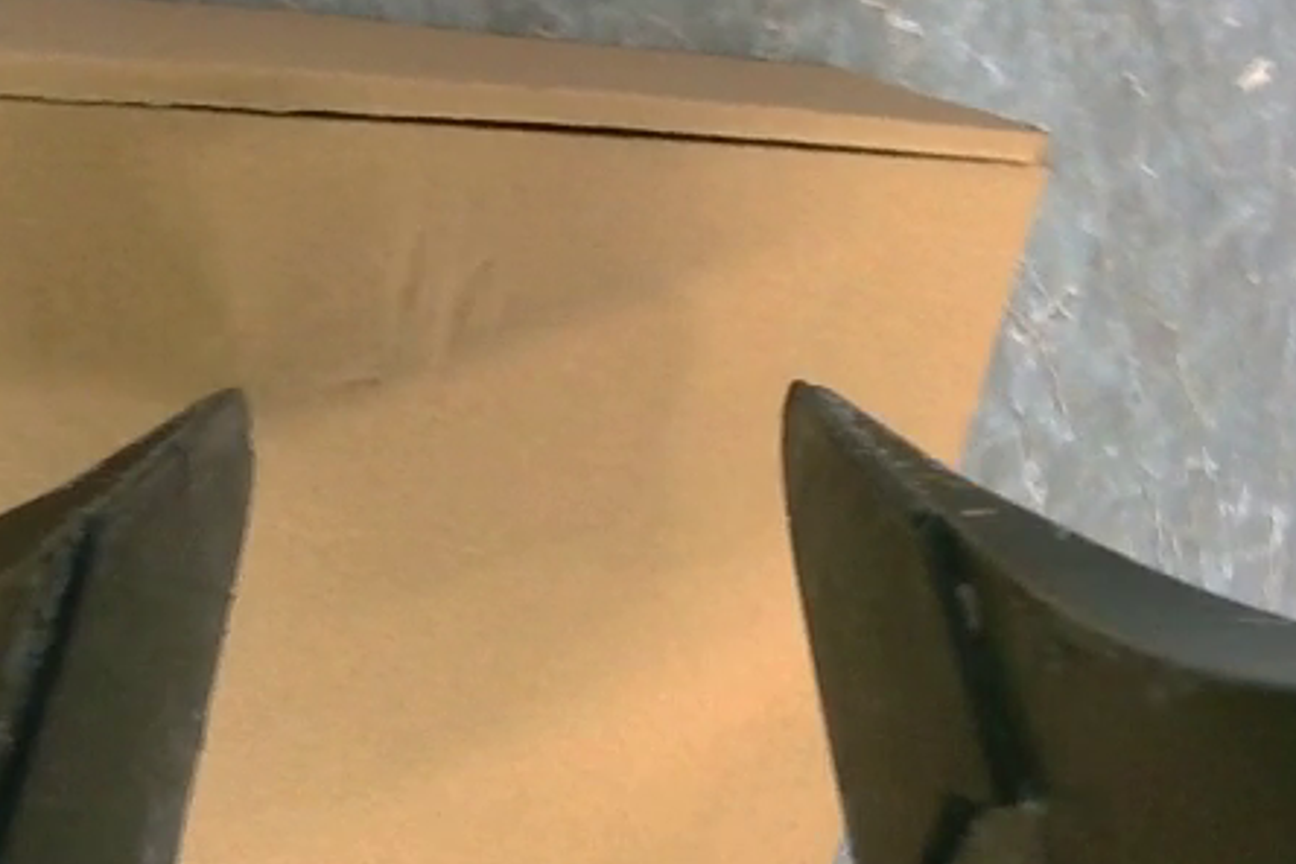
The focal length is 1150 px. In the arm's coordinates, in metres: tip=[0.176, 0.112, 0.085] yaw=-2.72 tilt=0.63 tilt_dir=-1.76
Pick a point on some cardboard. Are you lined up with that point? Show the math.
Cardboard: at (515, 284)
Where the gripper would land if lowered vertically: (474, 381)
Error right in the picture ≈ 0.006 m
Error up in the picture ≈ 0.014 m
Picture right, in the arm's axes = (cos(yaw), sin(yaw)) = (cos(-2.72), sin(-2.72)) = (-0.912, -0.409)
Picture up, in the arm's axes = (-sin(yaw), cos(yaw)) = (0.409, -0.912)
Move = error right × picture right + error up × picture up = 0.006 × (-0.912, -0.409) + 0.014 × (0.409, -0.912) = (0.000, -0.015) m
Goal = tip + move = (0.176, 0.112) + (0.000, -0.015) = (0.176, 0.097) m
Distance to move = √(0.000² + (-0.015)²) = 0.015 m
Lined up (within 0.02 m)? 0.015 < 0.02, so yes
